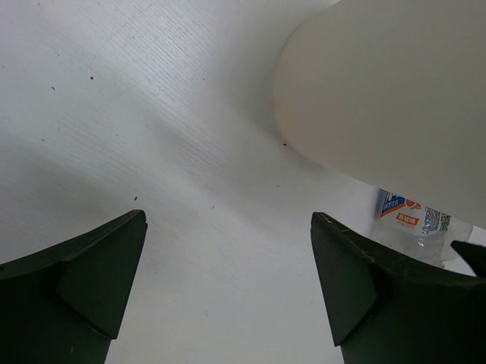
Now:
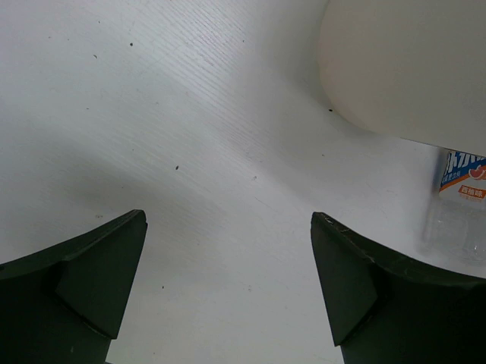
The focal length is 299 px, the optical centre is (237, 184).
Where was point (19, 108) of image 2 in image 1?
out of view
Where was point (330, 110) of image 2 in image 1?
[285, 144]
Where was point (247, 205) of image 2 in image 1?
[205, 233]
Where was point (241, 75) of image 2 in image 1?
[201, 110]
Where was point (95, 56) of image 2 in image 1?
[53, 88]
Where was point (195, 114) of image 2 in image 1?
[155, 146]
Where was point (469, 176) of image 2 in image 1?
[405, 205]
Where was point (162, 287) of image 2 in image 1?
hidden
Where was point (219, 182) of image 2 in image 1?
[178, 212]
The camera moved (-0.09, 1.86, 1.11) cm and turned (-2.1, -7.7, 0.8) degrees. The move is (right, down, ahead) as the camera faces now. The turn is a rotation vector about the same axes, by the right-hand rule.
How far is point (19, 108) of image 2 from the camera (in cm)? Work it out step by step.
Same point in image 1: out of view, so can't triangulate
Estimated depth ≈ 22.1 cm
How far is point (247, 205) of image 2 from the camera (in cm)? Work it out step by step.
Same point in image 1: (205, 233)
Lens distortion: small
With the camera's turn undone = (205, 233) rotated by (2.1, 7.7, -0.8) degrees = (246, 222)
Parallax in y = 222 - 205 = 17 px
Pixels from centre = 222 - 184 = 38 px
Depth = (focal length * move down - pixels from centre * move ahead) / parallax = (299 * 1.86 - 38 * 1.11) / 17 = (556.14 - 42.18) / 17 = 513.96 / 17 = 30.2 cm
